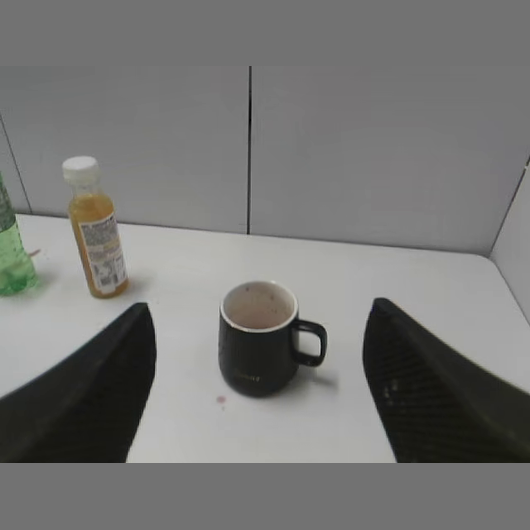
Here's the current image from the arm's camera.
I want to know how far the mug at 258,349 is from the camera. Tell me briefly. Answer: 387 millimeters from the camera.
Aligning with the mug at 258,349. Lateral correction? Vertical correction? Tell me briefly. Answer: Just 0 millimeters left and 174 millimeters down.
